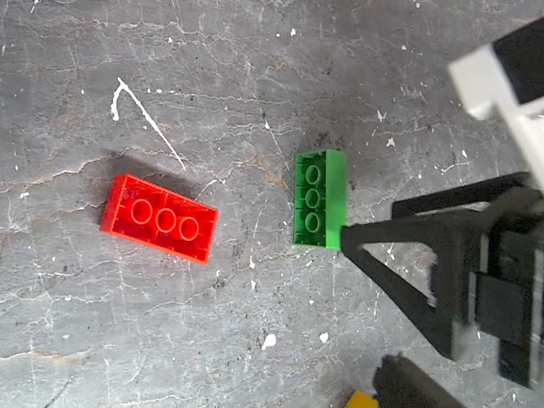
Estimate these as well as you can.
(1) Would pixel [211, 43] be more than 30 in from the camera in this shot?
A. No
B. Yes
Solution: A. No
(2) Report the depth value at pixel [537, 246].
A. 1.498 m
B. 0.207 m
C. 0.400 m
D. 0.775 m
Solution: B. 0.207 m
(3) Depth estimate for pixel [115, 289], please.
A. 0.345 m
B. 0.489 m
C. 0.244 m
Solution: C. 0.244 m
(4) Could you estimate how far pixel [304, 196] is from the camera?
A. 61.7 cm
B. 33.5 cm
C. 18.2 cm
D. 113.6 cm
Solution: B. 33.5 cm
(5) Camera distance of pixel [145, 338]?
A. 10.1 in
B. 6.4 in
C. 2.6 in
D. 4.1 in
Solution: A. 10.1 in
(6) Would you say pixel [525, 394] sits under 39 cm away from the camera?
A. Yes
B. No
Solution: B. No
